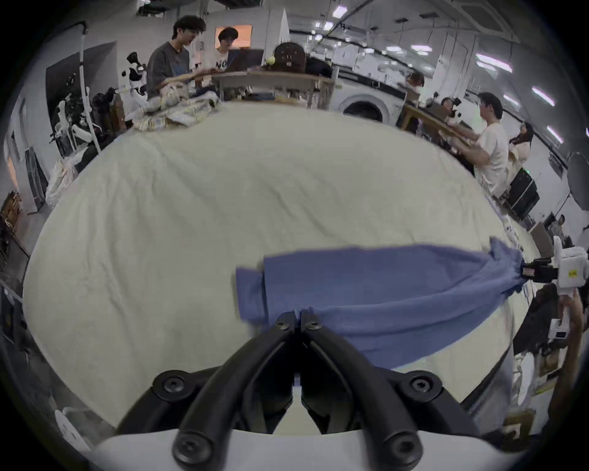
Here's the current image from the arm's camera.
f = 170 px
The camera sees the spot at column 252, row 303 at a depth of 15.3 cm.
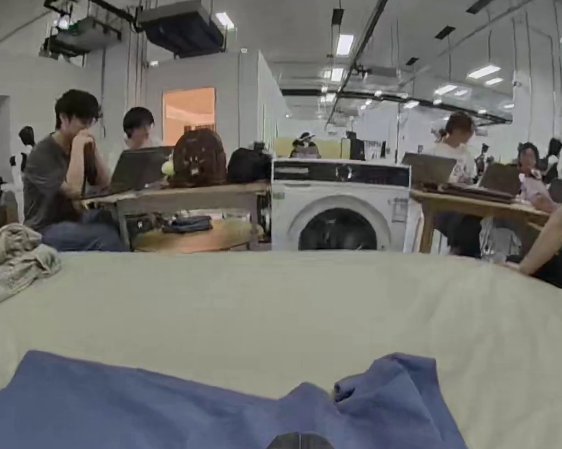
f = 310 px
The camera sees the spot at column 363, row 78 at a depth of 724.6 cm.
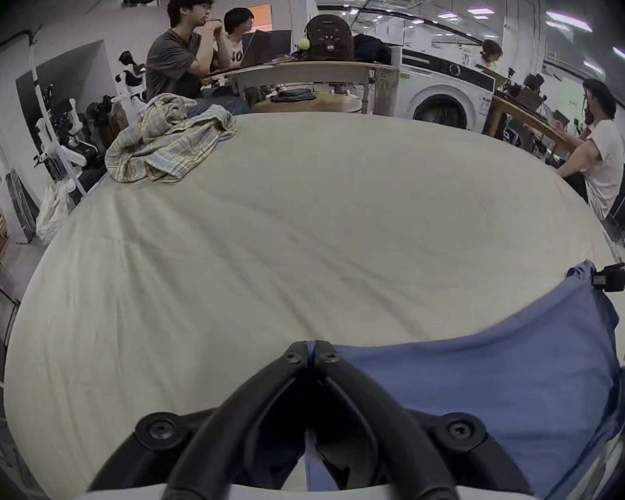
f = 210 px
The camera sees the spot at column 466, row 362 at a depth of 13.2 cm.
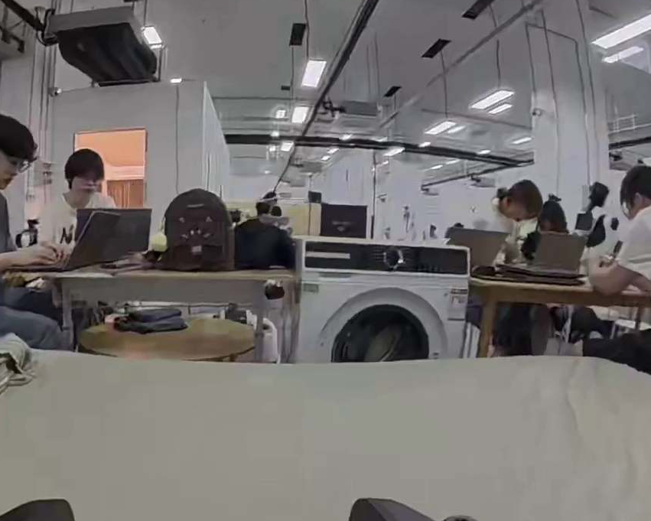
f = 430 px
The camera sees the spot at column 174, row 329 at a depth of 177.9 cm.
